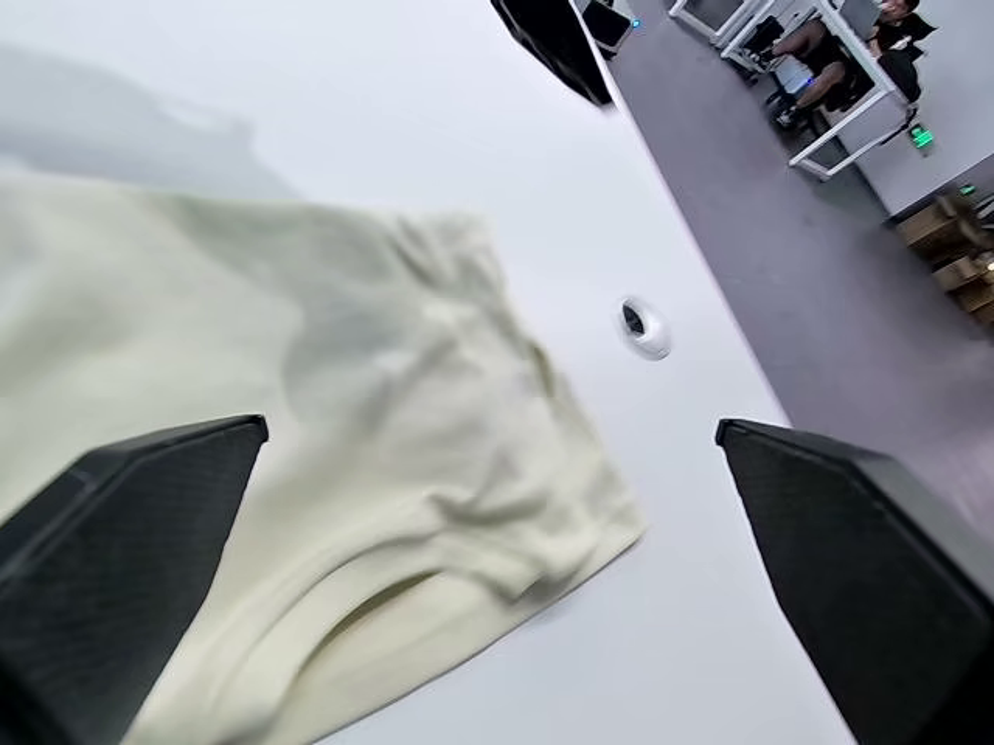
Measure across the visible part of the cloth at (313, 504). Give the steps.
True span ≈ 23.8 cm
Edges: (143, 191), (412, 686)
Span in the image = √((412 − 143)² + (686 − 191)²) = 563 px
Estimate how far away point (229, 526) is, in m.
0.087
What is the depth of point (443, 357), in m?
0.260
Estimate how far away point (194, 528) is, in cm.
7.6
